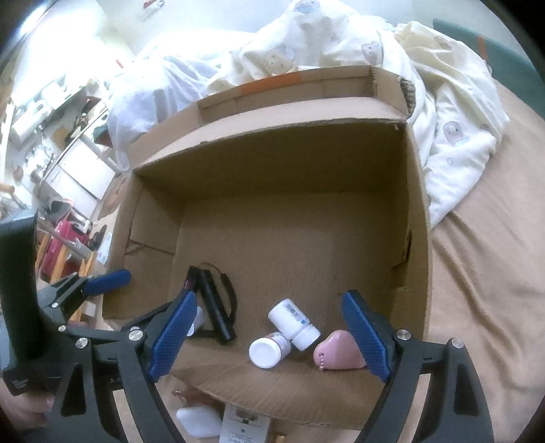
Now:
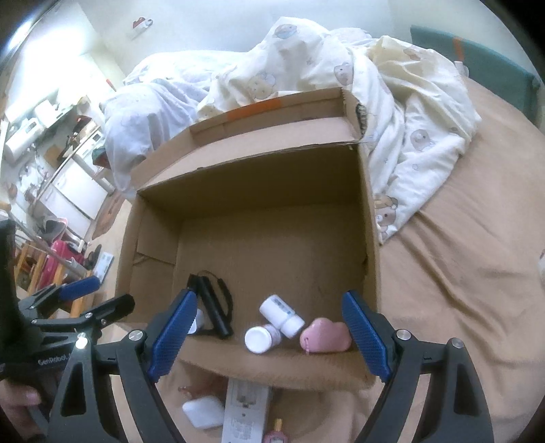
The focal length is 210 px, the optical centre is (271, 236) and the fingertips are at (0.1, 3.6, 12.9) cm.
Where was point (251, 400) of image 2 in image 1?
[252, 415]
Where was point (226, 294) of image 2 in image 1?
[230, 292]
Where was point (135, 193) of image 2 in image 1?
[131, 172]
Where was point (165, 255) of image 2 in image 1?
[164, 242]
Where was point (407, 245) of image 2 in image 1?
[438, 249]
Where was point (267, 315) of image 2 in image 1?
[277, 322]
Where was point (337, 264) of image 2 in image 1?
[362, 267]
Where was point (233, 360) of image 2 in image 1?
[234, 375]
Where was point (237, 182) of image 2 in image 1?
[250, 161]
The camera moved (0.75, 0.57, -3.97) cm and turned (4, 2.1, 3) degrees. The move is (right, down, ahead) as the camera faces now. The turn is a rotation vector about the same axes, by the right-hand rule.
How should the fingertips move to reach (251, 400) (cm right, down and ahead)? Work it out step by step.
In image 1: (252, 415)
Lens distortion: too large to triangulate
Depth by eye ≈ 16.4 cm
Right of the camera ≈ -2.1 cm
Down from the camera ≈ 16.5 cm
From the fingertips = (right, down, depth) − fingertips = (-2.1, 16.5, 16.4) − (0.1, 3.6, 12.9) = (-2.2, 12.9, 3.5) cm
If I closed now, would that point be between the fingertips? no
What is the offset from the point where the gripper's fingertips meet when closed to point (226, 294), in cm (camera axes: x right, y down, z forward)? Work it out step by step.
In image 1: (230, 292)
Lens distortion: small
Corrected for the turn = (230, 292) rotated by (-4, -2.1, -3) degrees = (224, 311)
Parallax in y = 311 − 294 = 17 px
Pixels from centre = 311 − 236 = 75 px
Depth = (focal length × move down − pixels from centre × move ahead) / parallax = (210 × 0.57 − 75 × (-3.97)) / 17 = (119.7 − (-297.75)) / 17 = 417.45 / 17 = 24.6 cm
Right of the camera ≈ -5.6 cm
Down from the camera ≈ 7.0 cm
From the fingertips = (right, down, depth) − fingertips = (-5.6, 7.0, 24.6) − (0.1, 3.6, 12.9) = (-5.7, 3.4, 11.7) cm
If I closed now, would that point be between the fingertips? no
